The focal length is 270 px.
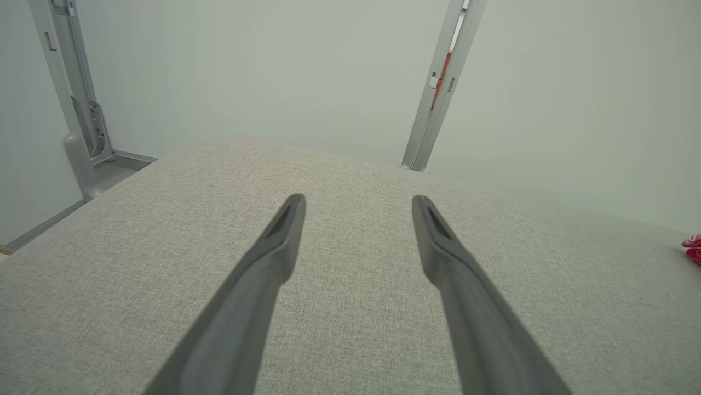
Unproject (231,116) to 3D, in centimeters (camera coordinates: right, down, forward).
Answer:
(-34.7, -21.4, 78.6)

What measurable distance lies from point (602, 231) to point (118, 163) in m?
1.33

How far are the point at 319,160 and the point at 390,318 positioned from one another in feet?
0.93

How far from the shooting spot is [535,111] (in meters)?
0.67

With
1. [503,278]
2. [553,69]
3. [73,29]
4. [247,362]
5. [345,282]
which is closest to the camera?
[247,362]

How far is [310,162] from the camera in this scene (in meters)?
0.42

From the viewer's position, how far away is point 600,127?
67.2cm

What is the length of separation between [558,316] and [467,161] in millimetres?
577

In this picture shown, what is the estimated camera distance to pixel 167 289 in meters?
0.21

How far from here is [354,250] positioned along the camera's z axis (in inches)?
10.61

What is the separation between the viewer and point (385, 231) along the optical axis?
0.985 ft

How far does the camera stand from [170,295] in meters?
0.20

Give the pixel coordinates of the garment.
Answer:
(693, 248)

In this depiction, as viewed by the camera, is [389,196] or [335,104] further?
[335,104]

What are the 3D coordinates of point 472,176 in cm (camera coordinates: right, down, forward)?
(36.2, -3.4, 78.2)

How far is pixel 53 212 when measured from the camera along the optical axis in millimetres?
592

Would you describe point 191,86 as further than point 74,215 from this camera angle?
Yes

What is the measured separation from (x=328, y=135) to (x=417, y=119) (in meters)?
0.25
